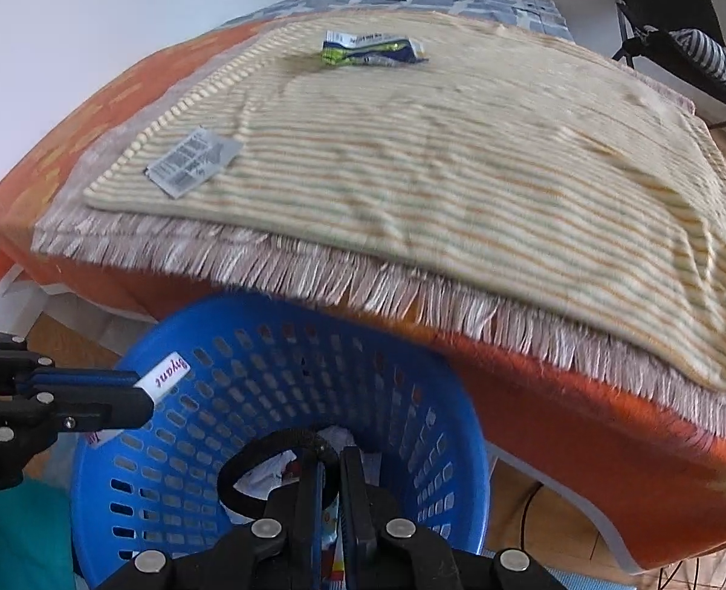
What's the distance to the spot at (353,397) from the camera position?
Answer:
32.3 centimeters
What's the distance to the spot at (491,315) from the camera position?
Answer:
15.1 centimeters
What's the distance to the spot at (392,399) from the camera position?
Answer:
27.1 centimeters
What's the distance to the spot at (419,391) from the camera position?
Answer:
21.9 centimeters
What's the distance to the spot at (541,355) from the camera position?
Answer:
13.9 centimeters
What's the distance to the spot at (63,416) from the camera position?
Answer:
9.4 centimeters
